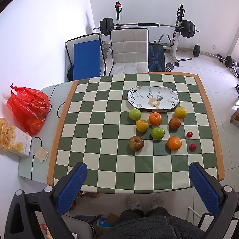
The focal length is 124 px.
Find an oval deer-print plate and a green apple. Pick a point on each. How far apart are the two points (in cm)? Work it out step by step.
Oval deer-print plate: at (136, 94), depth ≈ 66.7 cm
Green apple: at (135, 114), depth ≈ 57.2 cm
Difference across the image ≈ 11.9 cm
Depth difference = 66.7 − 57.2 = 9.5 cm
Total distance = √(difference across the image² + depth difference²) = √(11.9² + 9.5²) = 15.2 cm
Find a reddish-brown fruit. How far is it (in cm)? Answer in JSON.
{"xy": [175, 123], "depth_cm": 54.5}
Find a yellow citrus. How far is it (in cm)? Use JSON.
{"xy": [180, 112], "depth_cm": 56.7}
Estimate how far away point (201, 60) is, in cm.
206.2
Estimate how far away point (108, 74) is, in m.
1.26
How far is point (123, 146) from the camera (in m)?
0.55
